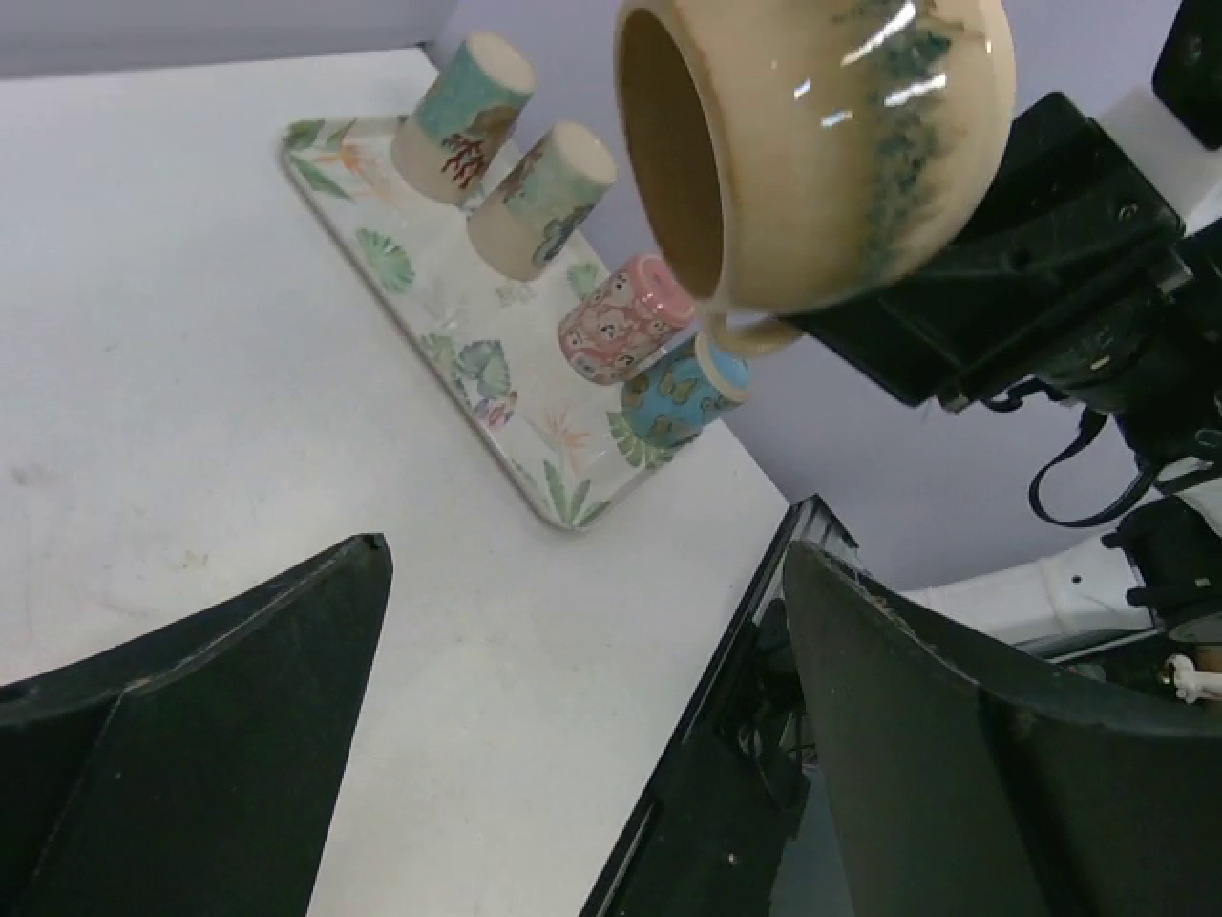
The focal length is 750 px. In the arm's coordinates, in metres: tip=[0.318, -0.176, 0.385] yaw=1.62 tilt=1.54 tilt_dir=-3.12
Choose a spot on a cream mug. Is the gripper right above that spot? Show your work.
Cream mug: at (816, 144)
Going straight down, the gripper lands at: (144, 833)
Gap right in the image ≈ 0.016 m
Gap up in the image ≈ 0.086 m
Image right, in the arm's axes = (cos(yaw), sin(yaw)) = (cos(1.62), sin(1.62)) = (-0.049, 0.999)
Image up, in the arm's axes = (-sin(yaw), cos(yaw)) = (-0.999, -0.049)
Move = gap right × image right + gap up × image up = 0.016 × (-0.049, 0.999) + 0.086 × (-0.999, -0.049) = (-0.087, 0.012) m
New position = tip + move = (0.318, -0.176) + (-0.087, 0.012) = (0.231, -0.164) m
Length of the move = √((-0.087)² + 0.012²) = 0.088 m
Lined up (within 0.02 m)? 0.088 ≥ 0.02, so no
